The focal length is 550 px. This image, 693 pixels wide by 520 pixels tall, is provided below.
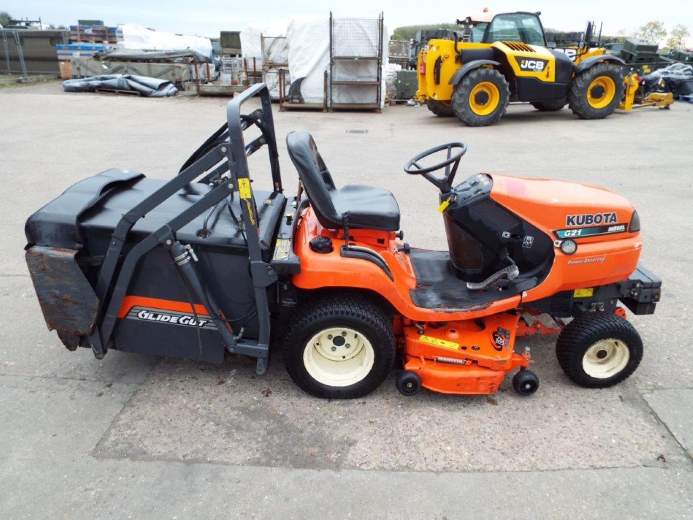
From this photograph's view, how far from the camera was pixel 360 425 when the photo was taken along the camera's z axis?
292 cm

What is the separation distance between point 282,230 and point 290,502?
1462 mm

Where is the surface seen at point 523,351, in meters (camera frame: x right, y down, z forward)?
(1.12, 0.58, 3.48)

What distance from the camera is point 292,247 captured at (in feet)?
9.91

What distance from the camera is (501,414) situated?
3.01 meters

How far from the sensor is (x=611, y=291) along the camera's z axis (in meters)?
3.25

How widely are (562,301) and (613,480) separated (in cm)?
103

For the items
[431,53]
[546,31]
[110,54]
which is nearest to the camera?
[431,53]

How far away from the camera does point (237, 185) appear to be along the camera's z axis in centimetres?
263

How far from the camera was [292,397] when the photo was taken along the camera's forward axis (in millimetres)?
3131

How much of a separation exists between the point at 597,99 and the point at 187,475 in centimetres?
1208

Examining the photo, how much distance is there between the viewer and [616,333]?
3.09 m

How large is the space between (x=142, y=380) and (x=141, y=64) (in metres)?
17.3

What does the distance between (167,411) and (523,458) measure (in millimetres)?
1880

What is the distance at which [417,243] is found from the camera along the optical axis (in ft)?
17.0

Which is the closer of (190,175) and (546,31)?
(190,175)

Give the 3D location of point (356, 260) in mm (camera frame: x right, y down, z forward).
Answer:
(52, 5, 2902)

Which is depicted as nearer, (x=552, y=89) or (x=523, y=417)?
(x=523, y=417)

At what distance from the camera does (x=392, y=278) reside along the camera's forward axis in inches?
118

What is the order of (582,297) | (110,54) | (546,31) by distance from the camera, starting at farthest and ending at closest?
1. (546,31)
2. (110,54)
3. (582,297)

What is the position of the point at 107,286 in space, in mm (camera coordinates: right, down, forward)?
(-1238, 135, 2836)

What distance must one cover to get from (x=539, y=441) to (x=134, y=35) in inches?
916

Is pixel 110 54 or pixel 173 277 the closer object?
pixel 173 277
